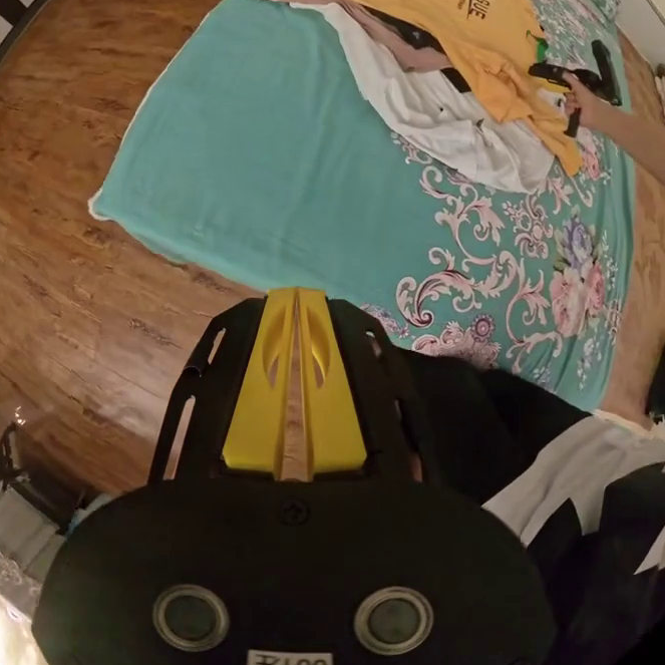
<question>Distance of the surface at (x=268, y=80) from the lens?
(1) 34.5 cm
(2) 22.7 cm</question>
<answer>1</answer>
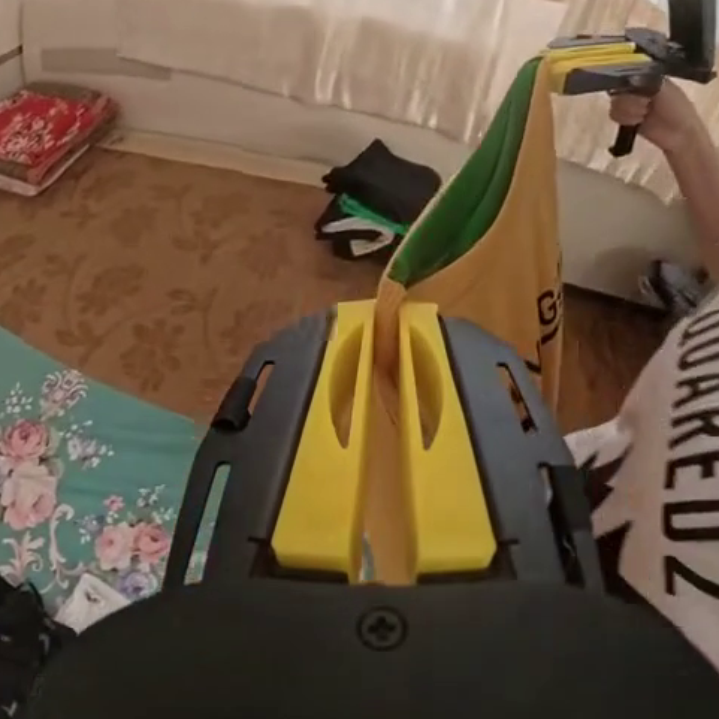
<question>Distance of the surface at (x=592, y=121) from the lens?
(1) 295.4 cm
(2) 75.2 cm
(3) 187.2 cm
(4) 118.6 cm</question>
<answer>4</answer>
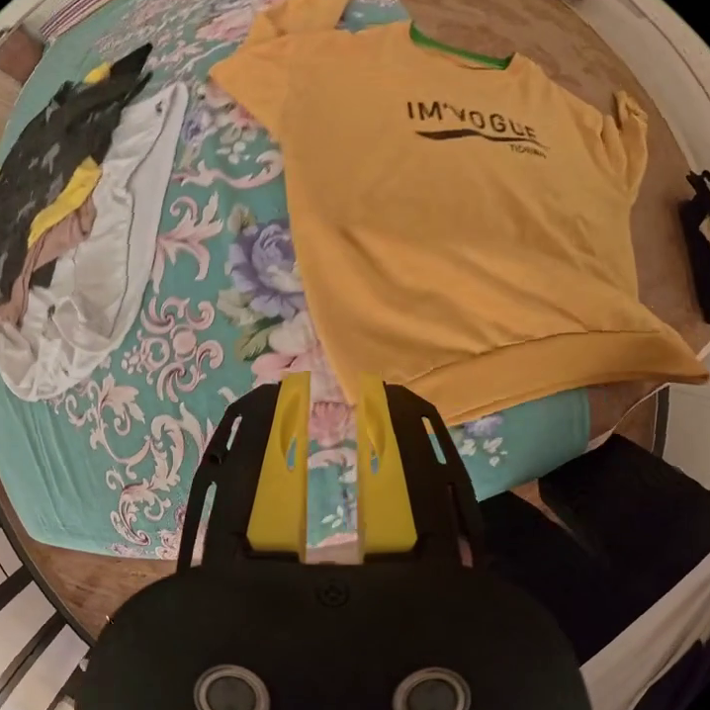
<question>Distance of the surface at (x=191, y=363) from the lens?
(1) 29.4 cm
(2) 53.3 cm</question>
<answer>1</answer>
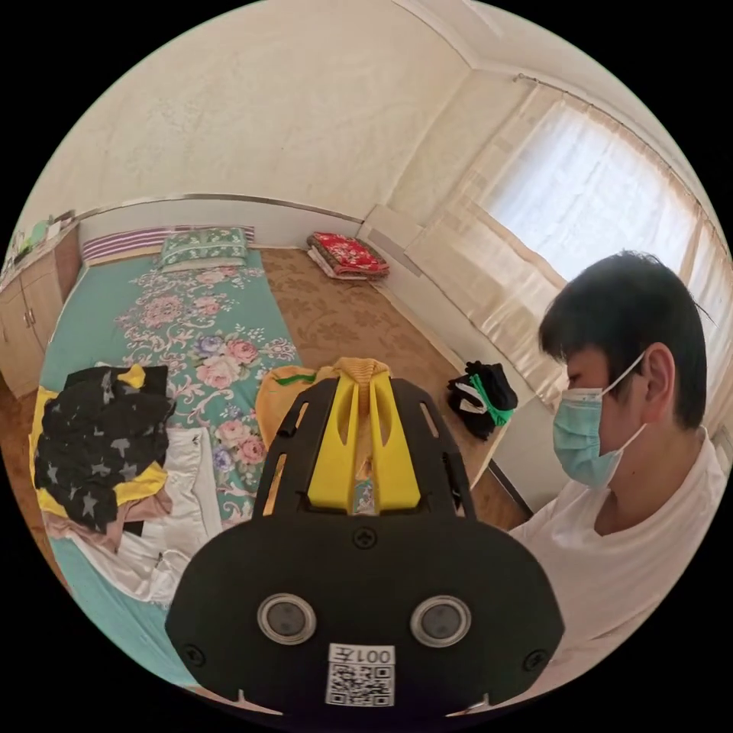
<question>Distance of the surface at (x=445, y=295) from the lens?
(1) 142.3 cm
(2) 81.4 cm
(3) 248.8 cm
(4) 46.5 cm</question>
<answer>1</answer>
